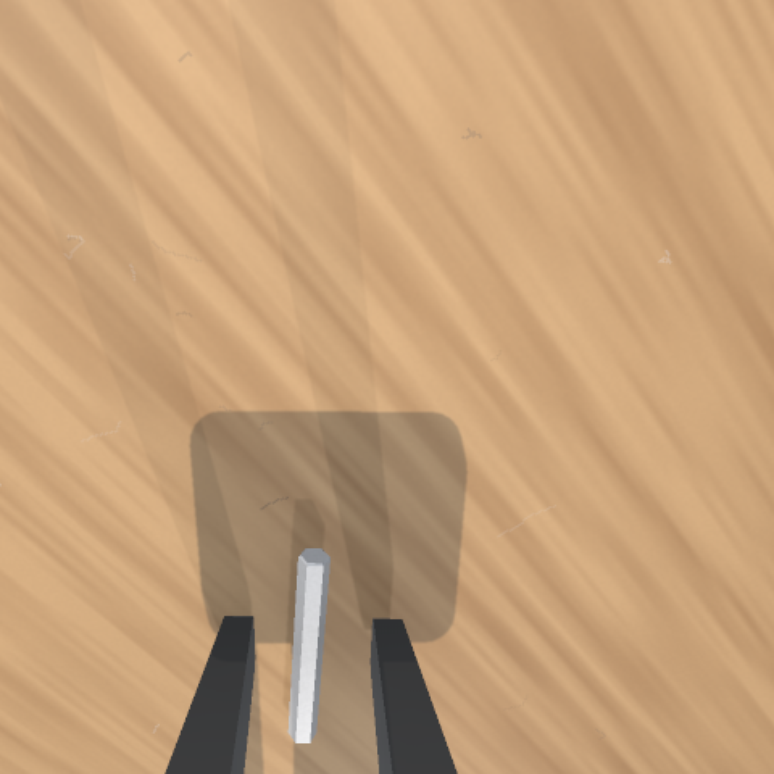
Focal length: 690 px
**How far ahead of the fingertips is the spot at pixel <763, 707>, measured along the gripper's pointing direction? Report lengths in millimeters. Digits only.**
7

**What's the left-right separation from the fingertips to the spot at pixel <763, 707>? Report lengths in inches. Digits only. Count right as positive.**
3.4

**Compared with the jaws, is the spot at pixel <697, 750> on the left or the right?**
right

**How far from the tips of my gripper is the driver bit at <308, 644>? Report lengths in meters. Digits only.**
0.003

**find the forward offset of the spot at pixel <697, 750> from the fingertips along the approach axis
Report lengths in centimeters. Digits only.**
0.6

